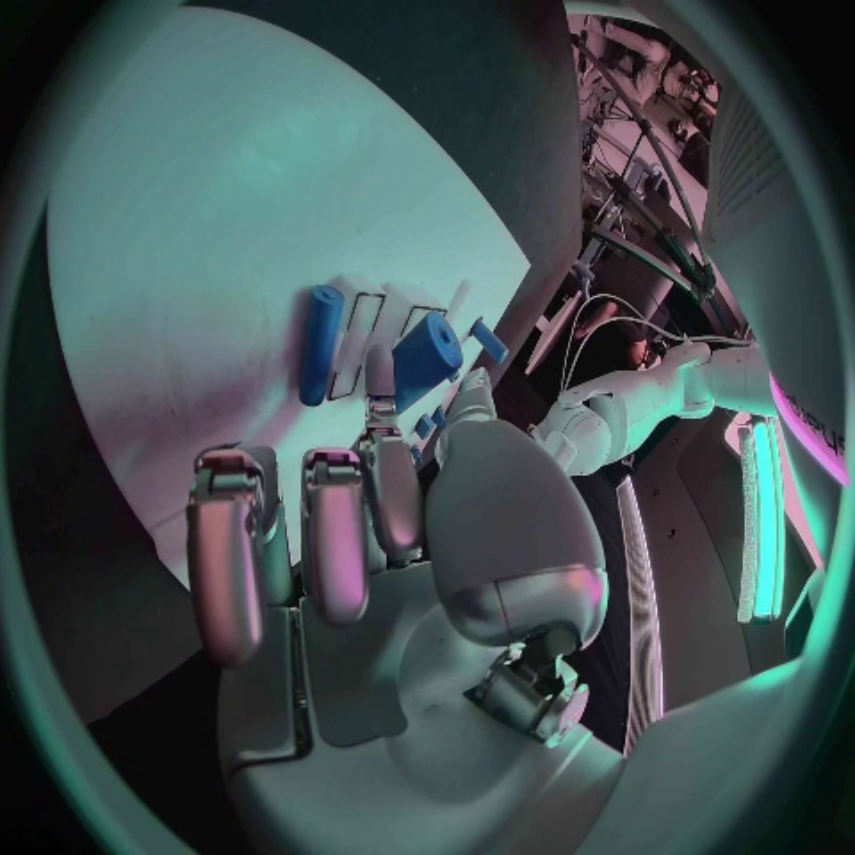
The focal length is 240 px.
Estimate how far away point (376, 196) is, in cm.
8.6
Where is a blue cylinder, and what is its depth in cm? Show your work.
Pixel: (317, 341)
Edges: (315, 404), (328, 285)
Size in pixels = √((328 − 315)² + (404 − 285)²) = 120 px
Actual size ≈ 5.2 cm
Depth = focal length × actual size / size in pixels = 240 × 5.2 / 120 = 10.4 cm
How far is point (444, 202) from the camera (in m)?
0.114
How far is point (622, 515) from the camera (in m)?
2.080
